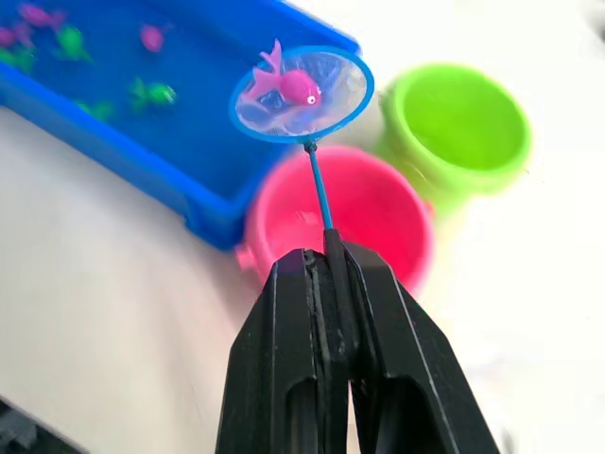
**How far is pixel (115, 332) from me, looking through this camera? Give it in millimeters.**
261 millimeters

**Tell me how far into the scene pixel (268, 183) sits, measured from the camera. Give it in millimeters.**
227 millimeters

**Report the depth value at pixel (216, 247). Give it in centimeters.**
29.2 centimeters

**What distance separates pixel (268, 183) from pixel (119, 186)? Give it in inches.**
5.8 inches

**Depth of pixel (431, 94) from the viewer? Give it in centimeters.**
30.7 centimeters

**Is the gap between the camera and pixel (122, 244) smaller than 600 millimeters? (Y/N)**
Y

